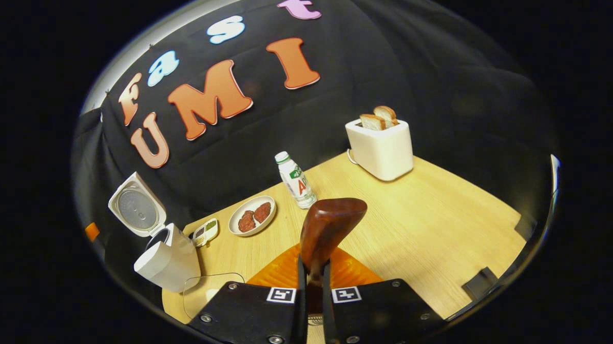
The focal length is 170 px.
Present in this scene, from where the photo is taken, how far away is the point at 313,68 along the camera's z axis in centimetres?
58.0

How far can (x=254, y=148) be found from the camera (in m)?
0.703

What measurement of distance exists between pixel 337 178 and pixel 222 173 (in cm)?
54.3

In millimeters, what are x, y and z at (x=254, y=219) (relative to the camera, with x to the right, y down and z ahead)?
(-182, 187, 535)

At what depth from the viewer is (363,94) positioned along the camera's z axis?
2.152 ft

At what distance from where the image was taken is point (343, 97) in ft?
2.158

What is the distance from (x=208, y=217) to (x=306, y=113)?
766 mm

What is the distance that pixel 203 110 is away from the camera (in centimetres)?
57.6

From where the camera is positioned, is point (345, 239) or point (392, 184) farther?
point (392, 184)

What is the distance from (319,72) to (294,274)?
29.96 inches

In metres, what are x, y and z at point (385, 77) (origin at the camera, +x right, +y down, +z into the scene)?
(0.384, -0.534, 0.614)

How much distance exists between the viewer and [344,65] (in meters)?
0.584

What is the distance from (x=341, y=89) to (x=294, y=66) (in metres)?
0.241

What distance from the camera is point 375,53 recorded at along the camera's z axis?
0.552 meters

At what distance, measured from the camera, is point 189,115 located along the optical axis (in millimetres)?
567

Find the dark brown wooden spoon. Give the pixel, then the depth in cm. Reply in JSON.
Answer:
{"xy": [326, 229], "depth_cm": 7.8}

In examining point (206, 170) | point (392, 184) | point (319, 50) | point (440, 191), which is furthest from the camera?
point (206, 170)

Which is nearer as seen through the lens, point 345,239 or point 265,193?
point 345,239
